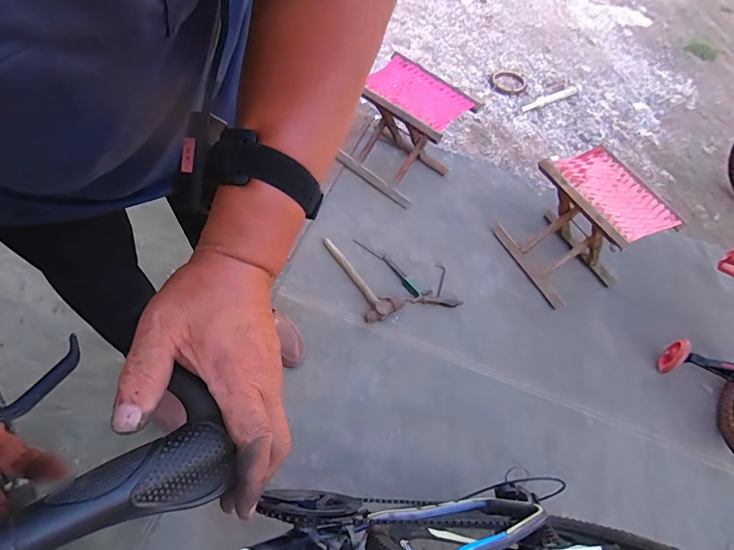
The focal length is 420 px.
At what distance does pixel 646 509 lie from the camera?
0.97m

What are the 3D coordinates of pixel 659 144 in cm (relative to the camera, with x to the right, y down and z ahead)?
(116.5, -51.7, 185.2)

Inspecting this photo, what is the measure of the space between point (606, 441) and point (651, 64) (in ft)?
6.67

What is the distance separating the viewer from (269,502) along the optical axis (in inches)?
23.43

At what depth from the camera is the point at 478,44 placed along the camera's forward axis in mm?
2157

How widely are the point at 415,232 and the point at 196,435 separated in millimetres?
1226

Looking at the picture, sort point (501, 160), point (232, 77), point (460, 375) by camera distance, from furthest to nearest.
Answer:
point (501, 160) > point (460, 375) > point (232, 77)

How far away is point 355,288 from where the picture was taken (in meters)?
1.24

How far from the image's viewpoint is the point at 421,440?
1021 mm

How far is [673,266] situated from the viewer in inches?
56.34

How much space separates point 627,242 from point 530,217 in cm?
47.4

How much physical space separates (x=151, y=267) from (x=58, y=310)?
1.994 ft

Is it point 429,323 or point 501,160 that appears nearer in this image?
point 429,323

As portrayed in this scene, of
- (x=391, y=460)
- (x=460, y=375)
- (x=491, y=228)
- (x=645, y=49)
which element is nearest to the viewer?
(x=391, y=460)

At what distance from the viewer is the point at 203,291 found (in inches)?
9.50

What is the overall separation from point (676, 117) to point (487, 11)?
1.06 metres

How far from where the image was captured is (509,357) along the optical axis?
118.0 cm

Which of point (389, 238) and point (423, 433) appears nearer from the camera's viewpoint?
point (423, 433)

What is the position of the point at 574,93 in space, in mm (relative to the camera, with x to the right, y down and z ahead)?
(895, -790, 1998)

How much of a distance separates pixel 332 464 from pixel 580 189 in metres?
0.95

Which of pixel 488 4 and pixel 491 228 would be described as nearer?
pixel 491 228

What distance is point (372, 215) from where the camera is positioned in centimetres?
140.8

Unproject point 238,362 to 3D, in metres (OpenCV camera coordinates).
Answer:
(-0.075, 0.051, 0.234)
